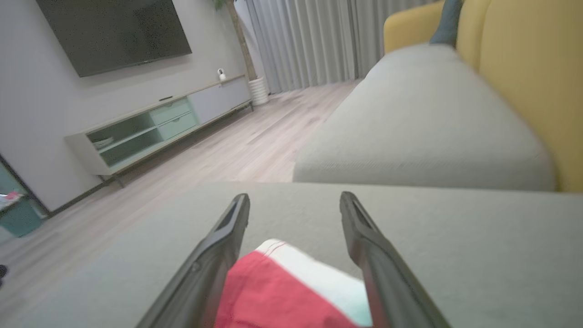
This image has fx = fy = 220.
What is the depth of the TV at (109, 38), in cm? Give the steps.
Actual span ≈ 120.1 cm
Edge pixels: (57, 38), (186, 38)
Span in pixels = 186 - 57 = 129 px
Distance = focal length * actual span / span in pixels = 220 * 120.1 / 129 = 204.8 cm
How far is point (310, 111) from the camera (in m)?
2.376
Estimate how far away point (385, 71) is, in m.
1.300
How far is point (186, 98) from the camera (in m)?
2.294
